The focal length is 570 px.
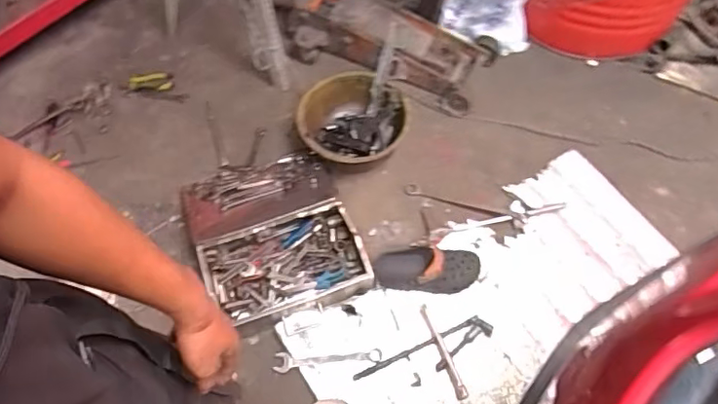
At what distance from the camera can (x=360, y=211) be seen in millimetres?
1635

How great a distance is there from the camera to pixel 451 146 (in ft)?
5.706

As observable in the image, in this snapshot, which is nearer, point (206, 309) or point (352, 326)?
point (206, 309)

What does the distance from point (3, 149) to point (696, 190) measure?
1.785 metres

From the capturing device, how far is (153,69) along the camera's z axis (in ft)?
6.214

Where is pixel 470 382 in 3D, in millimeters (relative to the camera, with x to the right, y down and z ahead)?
(266, 435, 1380)

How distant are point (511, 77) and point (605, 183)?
0.450 meters

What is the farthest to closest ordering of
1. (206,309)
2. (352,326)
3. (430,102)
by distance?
(430,102), (352,326), (206,309)

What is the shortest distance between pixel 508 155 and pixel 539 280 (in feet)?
1.332

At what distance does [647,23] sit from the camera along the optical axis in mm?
1869

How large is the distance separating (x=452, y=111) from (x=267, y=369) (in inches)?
37.39

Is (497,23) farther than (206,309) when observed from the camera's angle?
Yes

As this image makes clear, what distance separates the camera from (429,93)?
5.888ft

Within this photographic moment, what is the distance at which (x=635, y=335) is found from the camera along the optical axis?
1.707 feet

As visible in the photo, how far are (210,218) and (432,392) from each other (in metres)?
0.731

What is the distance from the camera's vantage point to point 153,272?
0.481m

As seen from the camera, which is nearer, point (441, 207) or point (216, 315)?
point (216, 315)

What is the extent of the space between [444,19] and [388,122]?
0.505 meters

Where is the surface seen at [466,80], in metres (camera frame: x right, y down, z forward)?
(0.334, -0.382, 1.848)

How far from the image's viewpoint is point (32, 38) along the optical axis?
1.912 meters

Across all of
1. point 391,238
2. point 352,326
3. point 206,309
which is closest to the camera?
point 206,309

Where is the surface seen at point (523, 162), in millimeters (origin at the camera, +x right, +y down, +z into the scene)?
(478, -115, 1716)

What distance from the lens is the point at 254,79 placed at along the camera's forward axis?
183.4cm
